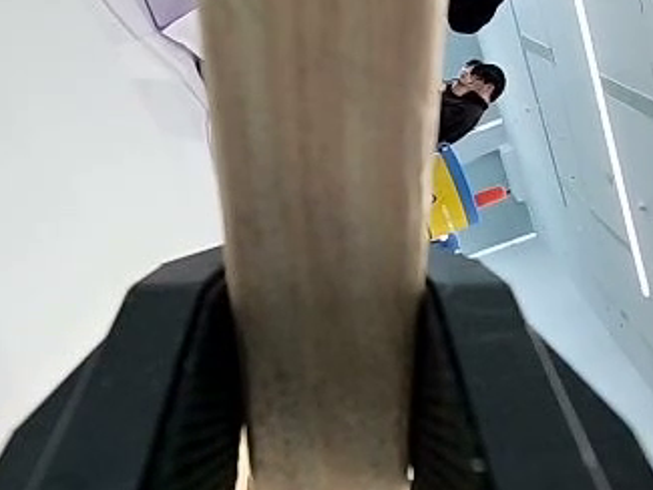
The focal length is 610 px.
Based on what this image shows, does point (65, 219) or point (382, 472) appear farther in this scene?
point (65, 219)

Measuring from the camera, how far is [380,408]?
0.079 metres

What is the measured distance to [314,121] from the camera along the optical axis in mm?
62

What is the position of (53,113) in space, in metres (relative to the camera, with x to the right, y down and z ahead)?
(-0.140, -0.067, 0.305)

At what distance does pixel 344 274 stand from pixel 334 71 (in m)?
0.023

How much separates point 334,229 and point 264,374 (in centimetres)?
2.2

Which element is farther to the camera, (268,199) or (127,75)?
(127,75)

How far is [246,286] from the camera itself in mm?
70

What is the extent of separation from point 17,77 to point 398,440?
0.276m

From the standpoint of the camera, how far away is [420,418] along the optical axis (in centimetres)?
7.7

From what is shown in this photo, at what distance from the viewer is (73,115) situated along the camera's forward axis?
1.061ft

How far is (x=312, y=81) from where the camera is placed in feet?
0.197

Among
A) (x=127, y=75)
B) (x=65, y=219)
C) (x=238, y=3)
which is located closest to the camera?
(x=238, y=3)

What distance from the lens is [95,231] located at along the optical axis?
0.304 metres

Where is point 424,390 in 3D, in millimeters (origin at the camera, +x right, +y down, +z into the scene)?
(12, 17, 74)

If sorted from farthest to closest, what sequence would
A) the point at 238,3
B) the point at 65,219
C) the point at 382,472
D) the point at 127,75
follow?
the point at 127,75 → the point at 65,219 → the point at 382,472 → the point at 238,3

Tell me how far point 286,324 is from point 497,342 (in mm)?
24

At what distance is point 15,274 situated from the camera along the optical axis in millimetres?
237

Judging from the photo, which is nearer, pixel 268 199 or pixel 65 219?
pixel 268 199

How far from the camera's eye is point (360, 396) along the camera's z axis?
0.255ft

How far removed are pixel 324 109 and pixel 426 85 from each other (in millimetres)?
11

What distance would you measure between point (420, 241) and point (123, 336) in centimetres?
3.5

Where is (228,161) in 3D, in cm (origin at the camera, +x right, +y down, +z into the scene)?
(-1.0, -0.9, 6.4)
